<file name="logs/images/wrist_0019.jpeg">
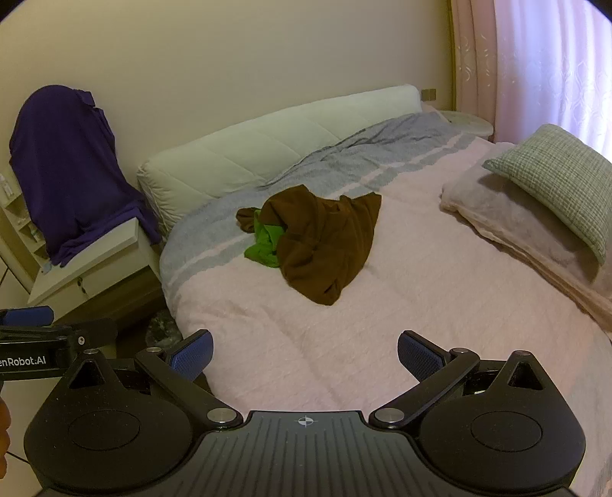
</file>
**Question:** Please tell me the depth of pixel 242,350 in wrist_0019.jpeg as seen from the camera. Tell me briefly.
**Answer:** 560 millimetres or so.

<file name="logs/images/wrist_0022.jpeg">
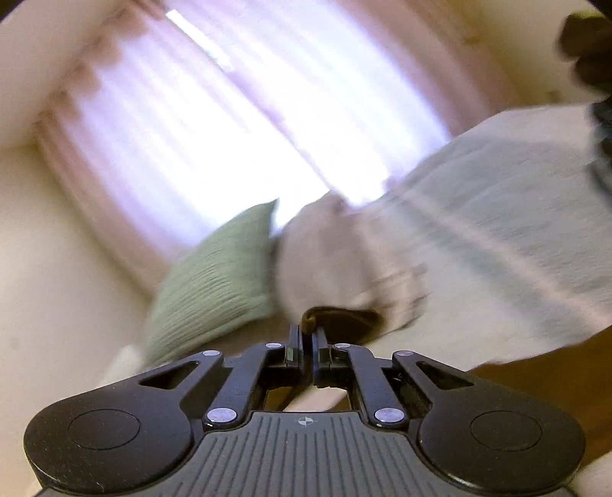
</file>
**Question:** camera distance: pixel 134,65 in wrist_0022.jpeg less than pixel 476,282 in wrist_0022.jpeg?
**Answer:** no

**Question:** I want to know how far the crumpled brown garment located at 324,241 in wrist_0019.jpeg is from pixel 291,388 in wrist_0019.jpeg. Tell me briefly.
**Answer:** Just about 376 millimetres.

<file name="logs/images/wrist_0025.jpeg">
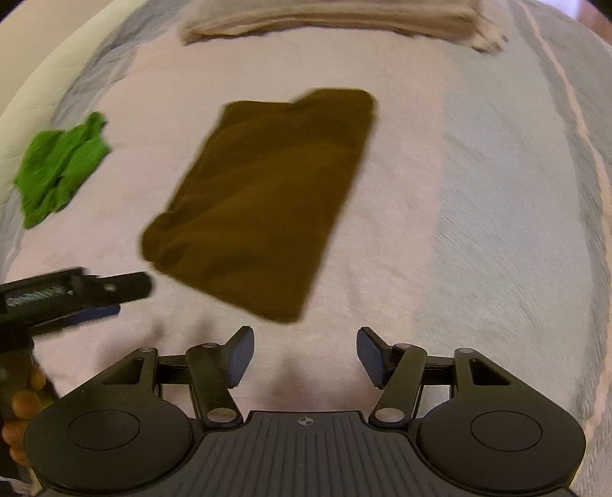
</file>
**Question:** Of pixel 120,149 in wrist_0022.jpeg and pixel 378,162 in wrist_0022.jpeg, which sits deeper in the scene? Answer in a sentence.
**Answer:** That's pixel 120,149 in wrist_0022.jpeg.

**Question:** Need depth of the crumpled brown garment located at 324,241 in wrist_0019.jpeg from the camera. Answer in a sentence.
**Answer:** The depth is 718 millimetres.

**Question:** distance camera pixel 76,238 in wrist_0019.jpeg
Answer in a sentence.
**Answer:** That's 861 millimetres.

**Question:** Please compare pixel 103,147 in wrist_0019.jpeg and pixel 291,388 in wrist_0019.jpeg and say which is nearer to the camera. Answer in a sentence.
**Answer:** Pixel 291,388 in wrist_0019.jpeg is closer to the camera.

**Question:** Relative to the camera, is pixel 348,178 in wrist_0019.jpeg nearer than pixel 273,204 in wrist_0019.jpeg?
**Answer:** no

